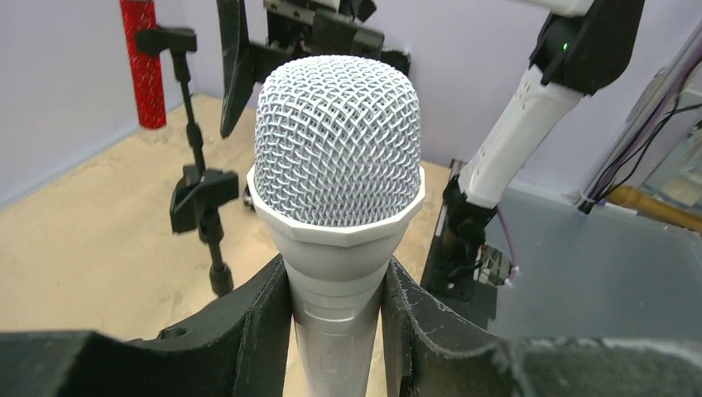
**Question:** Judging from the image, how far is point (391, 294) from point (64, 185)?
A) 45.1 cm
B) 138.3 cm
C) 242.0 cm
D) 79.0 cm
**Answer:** D)

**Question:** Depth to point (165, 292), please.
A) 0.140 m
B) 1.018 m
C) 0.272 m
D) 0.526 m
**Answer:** D)

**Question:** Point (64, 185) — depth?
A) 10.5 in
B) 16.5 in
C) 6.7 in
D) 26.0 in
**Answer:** D)

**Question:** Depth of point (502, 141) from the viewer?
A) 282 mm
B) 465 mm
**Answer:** B)

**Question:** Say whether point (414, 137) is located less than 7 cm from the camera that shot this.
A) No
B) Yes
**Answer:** A)

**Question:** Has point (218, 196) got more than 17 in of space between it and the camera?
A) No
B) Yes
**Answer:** A)

